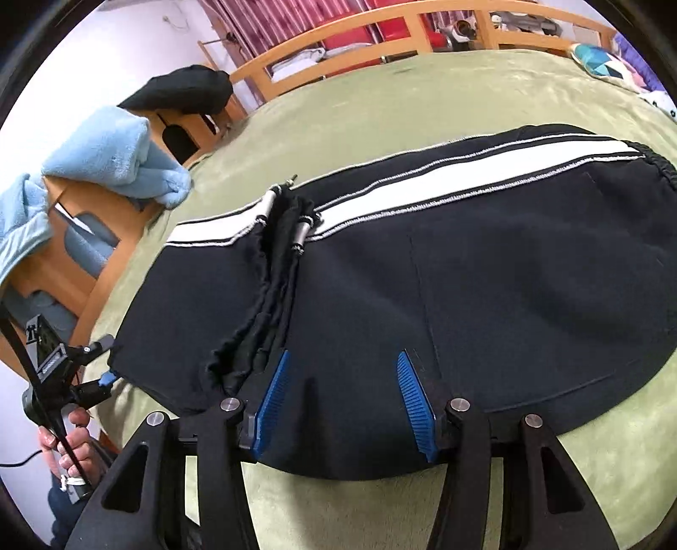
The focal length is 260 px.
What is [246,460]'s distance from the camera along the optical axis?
0.204ft

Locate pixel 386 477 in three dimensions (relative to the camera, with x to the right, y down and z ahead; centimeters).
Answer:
(2.4, 10.5, 11.6)

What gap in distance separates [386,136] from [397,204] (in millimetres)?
202

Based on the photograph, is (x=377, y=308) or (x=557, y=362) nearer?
(x=557, y=362)

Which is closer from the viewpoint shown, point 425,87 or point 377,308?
point 377,308

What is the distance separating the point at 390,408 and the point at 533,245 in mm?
139

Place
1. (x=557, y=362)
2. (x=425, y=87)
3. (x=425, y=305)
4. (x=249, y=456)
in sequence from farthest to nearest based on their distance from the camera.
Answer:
(x=425, y=87) → (x=425, y=305) → (x=557, y=362) → (x=249, y=456)

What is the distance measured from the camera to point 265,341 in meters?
0.186

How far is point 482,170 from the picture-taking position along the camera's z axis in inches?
7.32

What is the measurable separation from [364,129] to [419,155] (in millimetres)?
217

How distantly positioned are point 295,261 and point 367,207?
7.9 centimetres

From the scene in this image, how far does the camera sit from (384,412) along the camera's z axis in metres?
0.132

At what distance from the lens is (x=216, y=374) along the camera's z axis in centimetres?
17.1

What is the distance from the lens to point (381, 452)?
12.2cm

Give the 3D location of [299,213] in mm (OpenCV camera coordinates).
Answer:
(-42, -70, 237)

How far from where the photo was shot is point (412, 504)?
0.335 ft

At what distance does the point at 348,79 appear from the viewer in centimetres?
69.2
